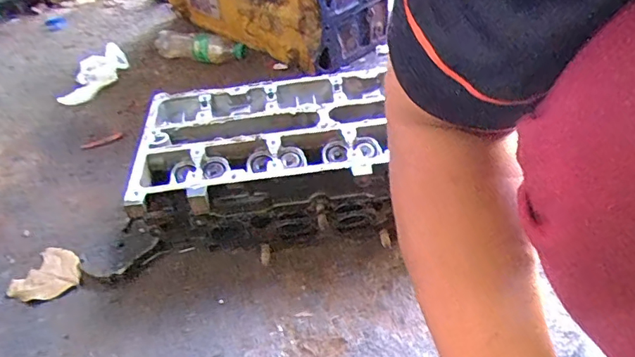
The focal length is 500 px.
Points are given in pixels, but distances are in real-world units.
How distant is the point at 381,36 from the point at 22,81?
75.0cm

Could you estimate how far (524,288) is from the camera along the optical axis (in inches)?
11.30

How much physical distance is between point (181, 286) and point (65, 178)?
1.102 feet

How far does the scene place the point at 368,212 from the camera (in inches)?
22.60

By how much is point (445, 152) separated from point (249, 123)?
0.354m

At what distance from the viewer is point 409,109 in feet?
1.020

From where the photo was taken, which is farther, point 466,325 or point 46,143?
point 46,143

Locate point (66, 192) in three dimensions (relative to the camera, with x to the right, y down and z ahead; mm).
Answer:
(-375, 22, 746)

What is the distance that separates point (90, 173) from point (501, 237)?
2.220 feet

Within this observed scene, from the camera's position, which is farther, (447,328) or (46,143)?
(46,143)

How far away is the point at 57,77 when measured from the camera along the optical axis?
1.047 m

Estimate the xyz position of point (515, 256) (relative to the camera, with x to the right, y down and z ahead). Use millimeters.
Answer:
(115, 45, 289)

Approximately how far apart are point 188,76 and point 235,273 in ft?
1.841

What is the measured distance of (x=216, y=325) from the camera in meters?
0.528

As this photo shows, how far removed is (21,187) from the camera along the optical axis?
0.745 m

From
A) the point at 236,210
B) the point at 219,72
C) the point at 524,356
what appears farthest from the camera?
the point at 219,72

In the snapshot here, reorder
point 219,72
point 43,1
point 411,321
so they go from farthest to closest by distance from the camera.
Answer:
1. point 43,1
2. point 219,72
3. point 411,321

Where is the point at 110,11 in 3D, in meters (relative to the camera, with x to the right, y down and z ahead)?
(-0.533, -0.430, 1.286)

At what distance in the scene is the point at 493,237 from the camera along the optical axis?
11.50 inches

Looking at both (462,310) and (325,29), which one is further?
(325,29)

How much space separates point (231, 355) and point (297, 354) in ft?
0.214

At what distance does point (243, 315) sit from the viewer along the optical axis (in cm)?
53.4

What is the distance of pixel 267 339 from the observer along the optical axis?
1.677 ft
